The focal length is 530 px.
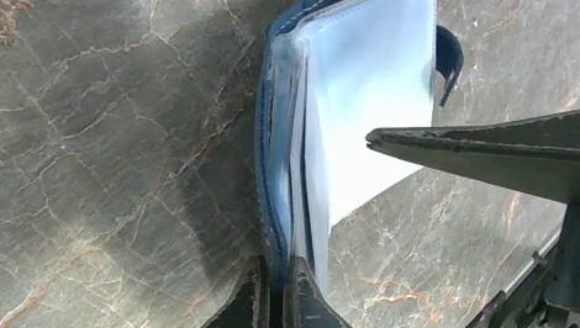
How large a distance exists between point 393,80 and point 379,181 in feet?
0.17

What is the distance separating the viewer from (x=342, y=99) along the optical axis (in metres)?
0.19

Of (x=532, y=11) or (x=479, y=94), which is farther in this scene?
(x=532, y=11)

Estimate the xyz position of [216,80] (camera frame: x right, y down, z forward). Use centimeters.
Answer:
(-2.5, -2.7, 17.9)

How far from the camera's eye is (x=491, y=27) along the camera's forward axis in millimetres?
301

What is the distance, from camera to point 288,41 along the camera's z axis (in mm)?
167

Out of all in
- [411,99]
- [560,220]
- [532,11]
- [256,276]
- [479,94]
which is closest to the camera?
[256,276]

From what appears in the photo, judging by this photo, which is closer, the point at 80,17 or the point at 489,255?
the point at 80,17

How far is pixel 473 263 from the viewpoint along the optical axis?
0.36m

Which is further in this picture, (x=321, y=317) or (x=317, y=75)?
(x=317, y=75)

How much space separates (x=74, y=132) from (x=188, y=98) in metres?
0.04

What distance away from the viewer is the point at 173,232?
181mm

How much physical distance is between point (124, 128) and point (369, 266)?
6.20 inches

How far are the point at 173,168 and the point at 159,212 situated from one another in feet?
0.05

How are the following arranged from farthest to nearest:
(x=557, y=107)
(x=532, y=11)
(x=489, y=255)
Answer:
(x=557, y=107) > (x=489, y=255) > (x=532, y=11)

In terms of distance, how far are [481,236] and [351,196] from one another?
0.17 metres

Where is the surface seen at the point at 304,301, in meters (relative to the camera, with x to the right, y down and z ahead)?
(0.003, 0.028, 0.105)

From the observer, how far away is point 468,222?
33.9 centimetres

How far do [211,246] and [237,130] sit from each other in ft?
0.14

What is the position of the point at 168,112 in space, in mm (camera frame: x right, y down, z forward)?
(-38, -16, 169)

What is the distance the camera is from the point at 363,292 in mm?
272

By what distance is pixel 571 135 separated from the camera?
14.6cm

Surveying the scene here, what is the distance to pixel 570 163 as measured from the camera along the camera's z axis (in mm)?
145
